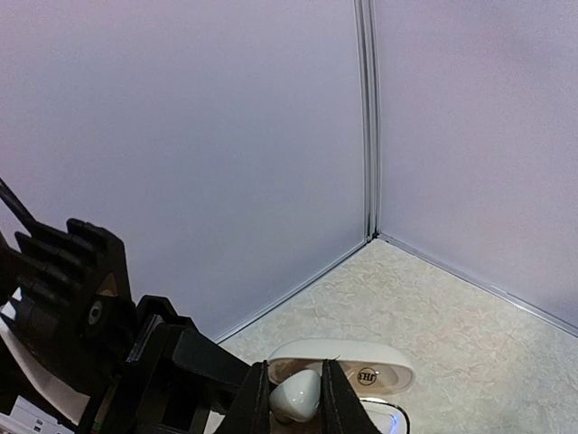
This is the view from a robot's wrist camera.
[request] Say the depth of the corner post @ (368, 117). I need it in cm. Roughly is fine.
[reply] 69 cm
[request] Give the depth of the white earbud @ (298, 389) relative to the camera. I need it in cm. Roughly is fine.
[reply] 8 cm
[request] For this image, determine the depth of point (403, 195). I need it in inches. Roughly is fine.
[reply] 28 in
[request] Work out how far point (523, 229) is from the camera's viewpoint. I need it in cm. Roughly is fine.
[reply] 49 cm
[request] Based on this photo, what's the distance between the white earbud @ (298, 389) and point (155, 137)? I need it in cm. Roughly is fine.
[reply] 42 cm
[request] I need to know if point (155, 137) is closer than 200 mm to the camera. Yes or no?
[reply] no
